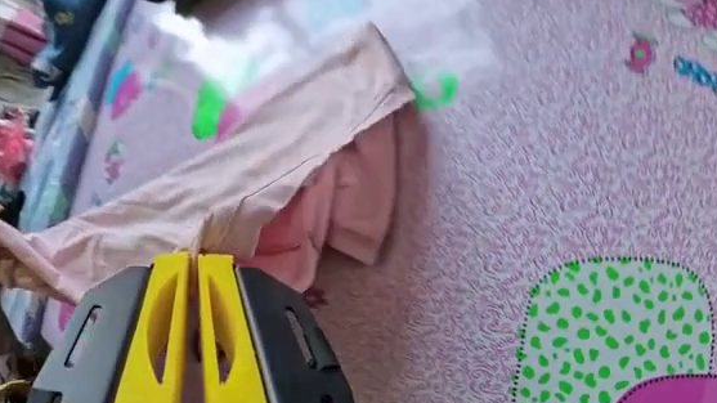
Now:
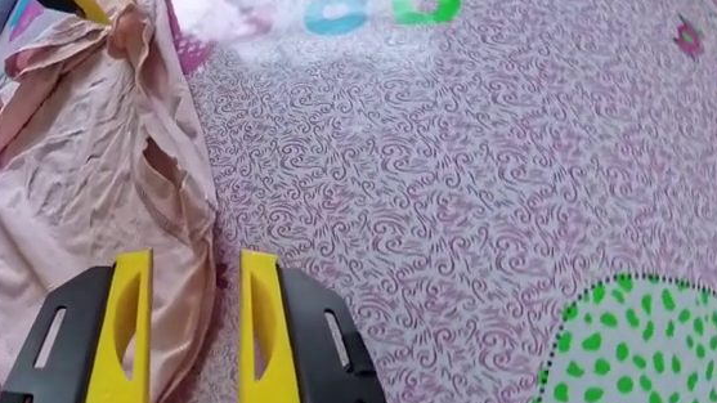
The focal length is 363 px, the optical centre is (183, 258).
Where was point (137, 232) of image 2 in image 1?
hidden
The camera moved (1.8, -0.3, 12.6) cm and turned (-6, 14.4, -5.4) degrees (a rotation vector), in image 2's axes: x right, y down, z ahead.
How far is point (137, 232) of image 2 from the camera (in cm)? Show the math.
In image 1: hidden, so can't triangulate
Depth by eye ~ 24.9 cm
